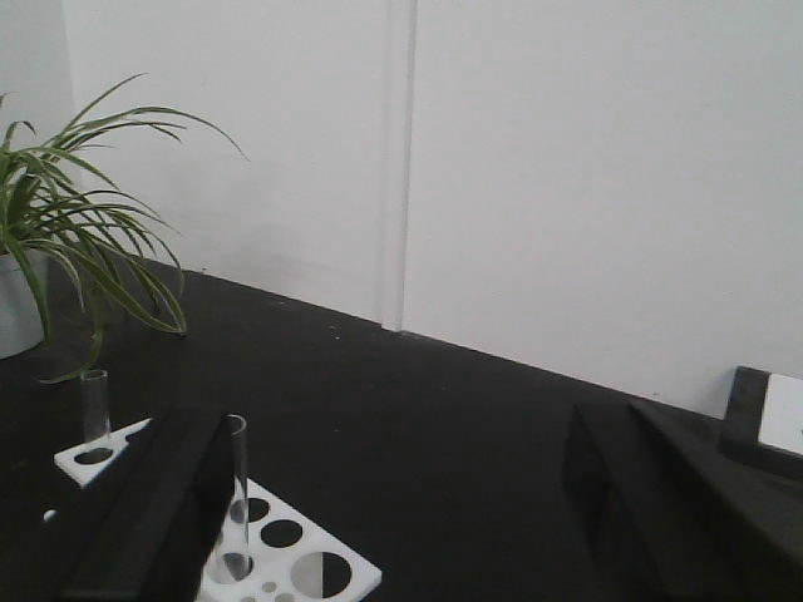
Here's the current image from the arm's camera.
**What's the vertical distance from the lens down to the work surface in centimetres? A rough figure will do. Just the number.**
34

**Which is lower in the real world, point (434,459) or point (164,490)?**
point (434,459)

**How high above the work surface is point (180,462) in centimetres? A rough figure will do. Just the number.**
28

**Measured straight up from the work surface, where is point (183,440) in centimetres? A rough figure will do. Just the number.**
28

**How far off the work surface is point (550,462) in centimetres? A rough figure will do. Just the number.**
0

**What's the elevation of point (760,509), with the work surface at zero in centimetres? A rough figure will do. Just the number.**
29

